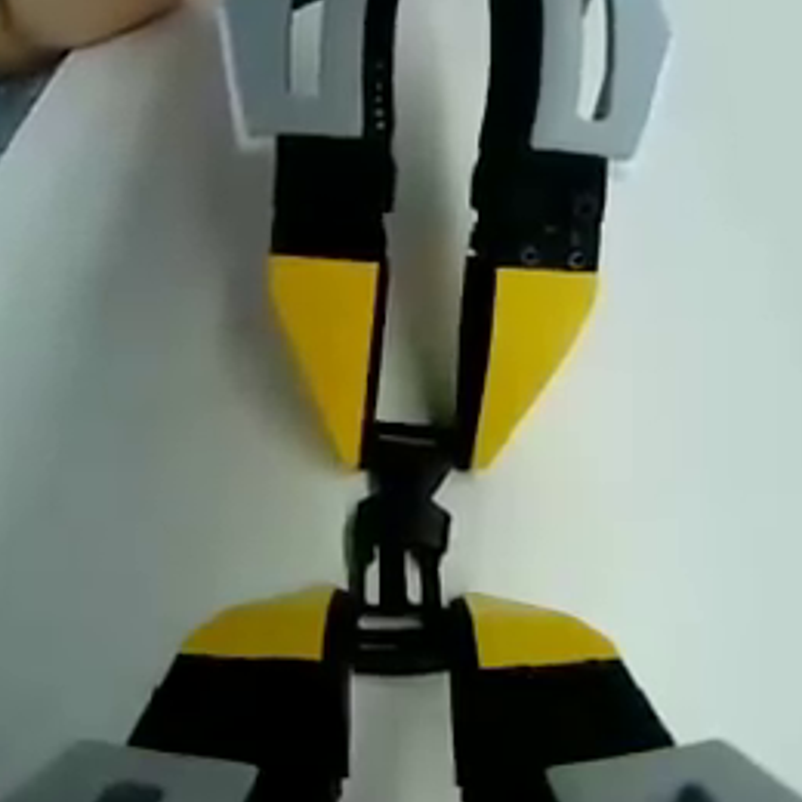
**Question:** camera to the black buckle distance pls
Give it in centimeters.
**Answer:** Its depth is about 13.1 cm.

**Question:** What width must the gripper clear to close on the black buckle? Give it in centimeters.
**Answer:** 2.1 cm, roughly.

